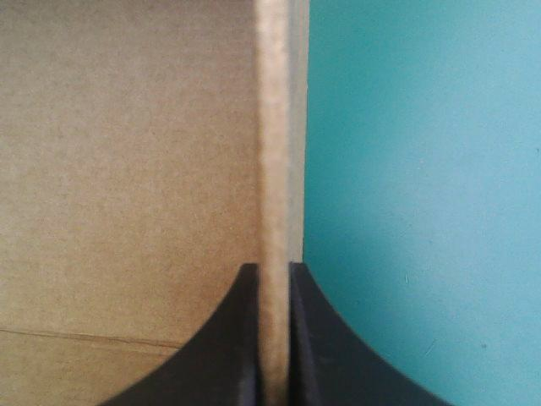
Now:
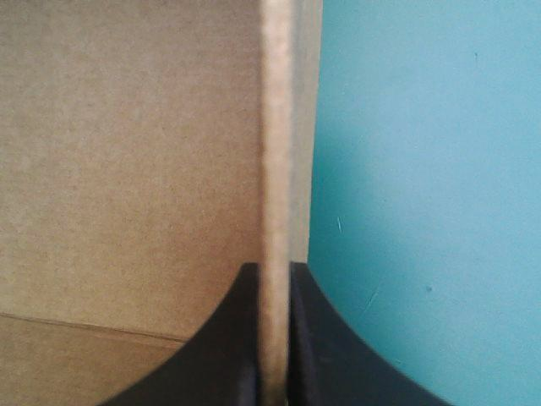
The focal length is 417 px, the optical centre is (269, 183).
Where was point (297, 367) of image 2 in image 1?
on the gripper
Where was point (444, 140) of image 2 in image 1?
[498, 213]
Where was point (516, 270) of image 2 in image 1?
out of view
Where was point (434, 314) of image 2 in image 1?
[482, 365]
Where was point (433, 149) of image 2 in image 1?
[488, 219]
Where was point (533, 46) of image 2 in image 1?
out of view
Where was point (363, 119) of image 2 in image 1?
[427, 188]
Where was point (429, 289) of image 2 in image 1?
[479, 343]
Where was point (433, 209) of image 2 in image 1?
[486, 271]
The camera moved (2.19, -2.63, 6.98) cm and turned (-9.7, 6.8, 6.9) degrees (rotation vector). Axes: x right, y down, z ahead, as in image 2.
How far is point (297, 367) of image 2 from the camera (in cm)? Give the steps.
Same point in image 1: it moves with the camera, so can't triangulate
Estimated depth ≈ 7.9 cm
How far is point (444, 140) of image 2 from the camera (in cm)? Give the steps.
Same point in image 1: (498, 213)
Lens distortion: small
Without the rotation = (498, 213) rotated by (9.7, -6.8, -6.9) degrees = (436, 119)
Parallax in y = 119 − 140 = -21 px
Pixels from centre = 119 − 183 = -64 px
Depth = (focal length × move down − pixels from centre × move ahead) / parallax = (417 × (-2.63) − (-64) × 6.98) / (-21) = (-1096.71 − (-446.72)) / (-21) = -649.99 / (-21) = 31.0 cm
